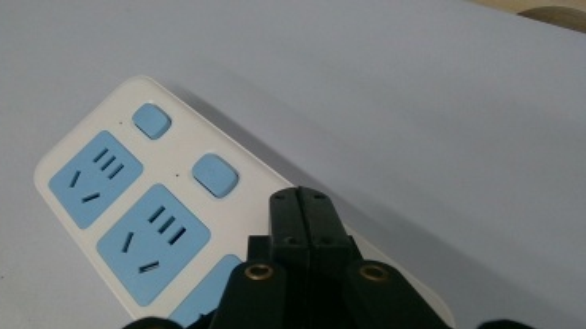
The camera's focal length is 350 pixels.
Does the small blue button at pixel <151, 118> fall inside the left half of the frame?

yes

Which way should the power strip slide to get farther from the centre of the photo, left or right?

left

